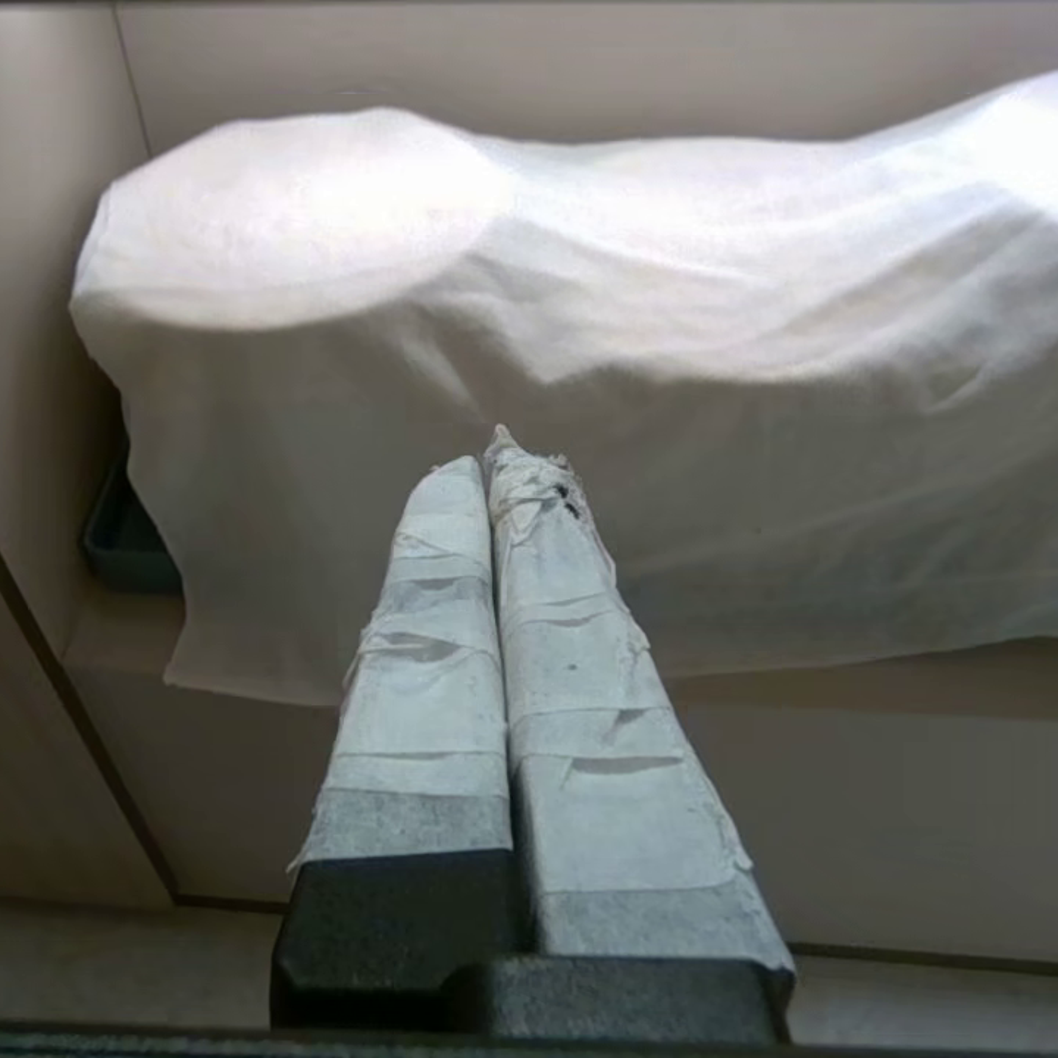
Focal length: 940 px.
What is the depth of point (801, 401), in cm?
47.4
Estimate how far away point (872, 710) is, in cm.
55.4
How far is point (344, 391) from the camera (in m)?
0.496
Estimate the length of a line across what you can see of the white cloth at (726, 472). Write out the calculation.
Physical size ≈ 34.1 cm
Edges: (704, 140), (740, 669)
Size in pixels = √((740 − 704)² + (669 − 140)²) = 530 px
